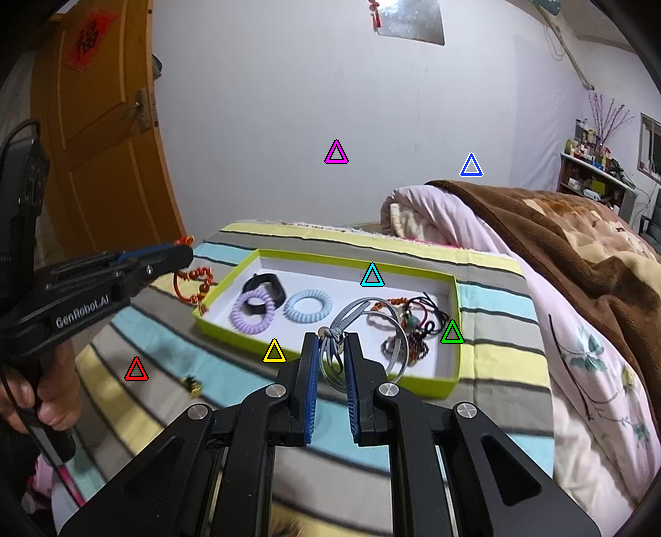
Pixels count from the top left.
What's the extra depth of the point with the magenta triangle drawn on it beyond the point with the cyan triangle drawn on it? Around 85.2 centimetres, I think.
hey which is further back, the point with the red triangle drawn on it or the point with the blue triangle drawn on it The point with the blue triangle drawn on it is more distant.
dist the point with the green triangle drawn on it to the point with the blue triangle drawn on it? The distance is about 148.9 centimetres.
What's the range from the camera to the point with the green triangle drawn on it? The point with the green triangle drawn on it sits about 23.8 centimetres away.
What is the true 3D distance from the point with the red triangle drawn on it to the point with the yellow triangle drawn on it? Close to 18.8 centimetres.
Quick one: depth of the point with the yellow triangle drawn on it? It's 22.7 centimetres away.
